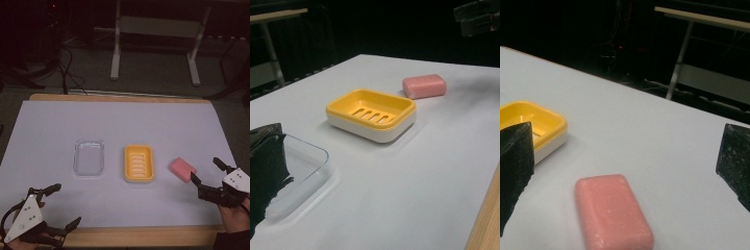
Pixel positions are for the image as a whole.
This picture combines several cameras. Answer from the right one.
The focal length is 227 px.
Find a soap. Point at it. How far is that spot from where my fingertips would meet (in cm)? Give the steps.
Where the fingertips would meet: at (620, 138), depth: about 11.2 cm
Soap: at (614, 212), depth: about 19.0 cm
Ahead = object depth - fingertip depth = 19.0 - 11.2 = 7.8 cm
Right of the fingertips: about 0.1 cm
Down from the fingertips: about 6.7 cm
Total distance = sqrt(ahead^2 + right^2 + down^2) = sqrt(7.8^2 + 0.1^2 + 6.7^2) = 10.3 cm
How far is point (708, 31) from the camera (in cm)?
169.8
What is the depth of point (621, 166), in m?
0.286
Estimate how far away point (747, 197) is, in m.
0.078
